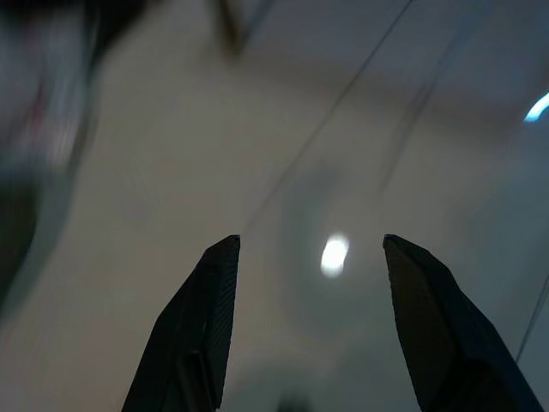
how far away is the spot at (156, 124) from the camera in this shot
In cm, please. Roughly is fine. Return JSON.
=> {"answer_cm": 85}
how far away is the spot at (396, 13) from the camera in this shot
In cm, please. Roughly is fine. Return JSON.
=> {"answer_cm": 87}
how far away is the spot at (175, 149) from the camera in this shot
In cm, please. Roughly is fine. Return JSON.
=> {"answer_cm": 81}
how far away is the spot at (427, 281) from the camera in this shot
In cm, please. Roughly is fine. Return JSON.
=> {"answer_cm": 8}
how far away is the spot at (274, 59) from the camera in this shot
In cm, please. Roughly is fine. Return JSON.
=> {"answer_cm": 87}
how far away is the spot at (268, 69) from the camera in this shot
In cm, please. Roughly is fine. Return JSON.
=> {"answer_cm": 86}
